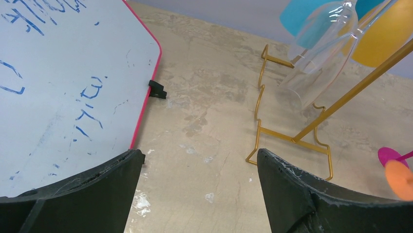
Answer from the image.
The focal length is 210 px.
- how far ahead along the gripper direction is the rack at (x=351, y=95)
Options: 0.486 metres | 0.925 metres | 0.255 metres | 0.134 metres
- 0.134 metres
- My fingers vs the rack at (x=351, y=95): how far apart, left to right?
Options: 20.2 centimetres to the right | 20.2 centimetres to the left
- 20.2 centimetres to the right
